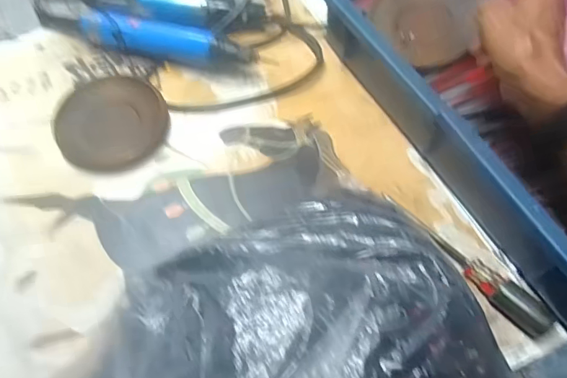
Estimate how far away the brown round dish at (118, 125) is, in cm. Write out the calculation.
Edges: (52, 125), (170, 125)
Physical size: about 12.4 cm
Size in pixels = 170 - 52 = 118 px
Focal length: about 450 px
Depth = focal length * physical size / size in pixels = 450 * 12.4 / 118 = 47.3 cm
